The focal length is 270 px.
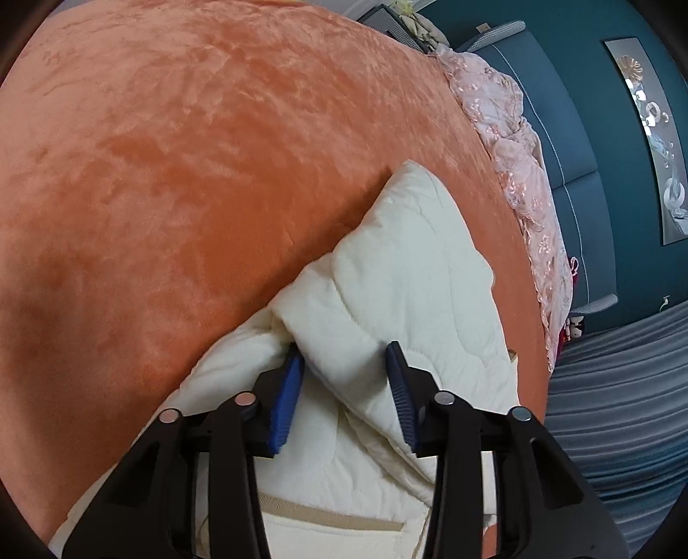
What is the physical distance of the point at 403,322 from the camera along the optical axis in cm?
13.9

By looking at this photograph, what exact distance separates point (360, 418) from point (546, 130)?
5.219 ft

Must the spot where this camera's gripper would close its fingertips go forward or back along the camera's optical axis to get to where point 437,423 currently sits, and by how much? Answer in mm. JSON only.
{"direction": "back", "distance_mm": 63}

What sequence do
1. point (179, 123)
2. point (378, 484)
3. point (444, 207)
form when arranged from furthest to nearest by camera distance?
point (444, 207) > point (378, 484) > point (179, 123)

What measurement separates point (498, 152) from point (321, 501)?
112.6cm

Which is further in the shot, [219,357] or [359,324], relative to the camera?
[359,324]

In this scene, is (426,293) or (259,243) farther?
(426,293)

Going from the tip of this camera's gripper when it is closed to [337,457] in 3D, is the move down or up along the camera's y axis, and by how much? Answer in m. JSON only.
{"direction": "down", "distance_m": 0.060}

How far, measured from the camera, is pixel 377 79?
0.957ft

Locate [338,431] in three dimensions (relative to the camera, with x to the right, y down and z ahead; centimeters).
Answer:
(-0.3, 7.9, 12.2)

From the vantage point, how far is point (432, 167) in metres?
0.33

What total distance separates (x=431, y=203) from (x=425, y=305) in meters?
0.09

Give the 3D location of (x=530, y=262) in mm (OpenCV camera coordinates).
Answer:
(842, -83, 975)

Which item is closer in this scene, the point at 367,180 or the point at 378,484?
the point at 378,484

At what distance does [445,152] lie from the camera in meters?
0.41

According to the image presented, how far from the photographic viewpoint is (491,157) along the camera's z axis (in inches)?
32.58

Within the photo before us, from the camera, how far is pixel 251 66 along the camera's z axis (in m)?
0.14

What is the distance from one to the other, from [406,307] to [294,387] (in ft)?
0.25

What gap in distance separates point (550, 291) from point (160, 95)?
4.836 feet

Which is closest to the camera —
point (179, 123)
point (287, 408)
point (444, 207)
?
point (287, 408)

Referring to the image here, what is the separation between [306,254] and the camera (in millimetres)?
151

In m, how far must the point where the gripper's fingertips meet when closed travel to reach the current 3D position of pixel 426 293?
0.06

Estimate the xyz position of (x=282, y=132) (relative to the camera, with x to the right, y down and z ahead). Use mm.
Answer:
(-42, -100, 154)

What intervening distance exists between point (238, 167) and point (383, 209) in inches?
3.67

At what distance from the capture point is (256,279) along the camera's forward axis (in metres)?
0.13

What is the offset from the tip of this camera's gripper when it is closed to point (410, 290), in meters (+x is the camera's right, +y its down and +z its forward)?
(0.037, -0.029, 0.016)

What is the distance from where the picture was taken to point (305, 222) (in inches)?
6.10
